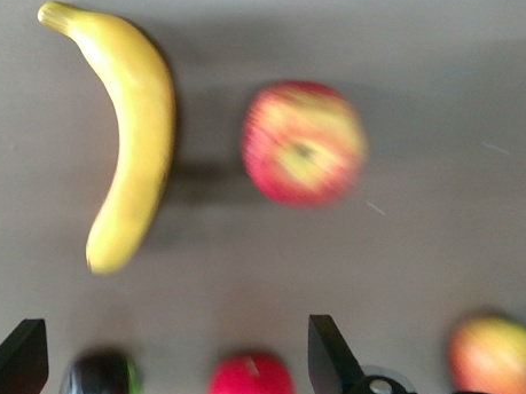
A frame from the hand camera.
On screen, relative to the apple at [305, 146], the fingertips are lower.
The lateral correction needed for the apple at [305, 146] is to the right.
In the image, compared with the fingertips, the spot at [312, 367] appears lower.
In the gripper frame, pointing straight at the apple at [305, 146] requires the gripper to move up.
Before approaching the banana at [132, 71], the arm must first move 3.6 cm left and 10.6 cm up.
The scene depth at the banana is 26.8 cm.
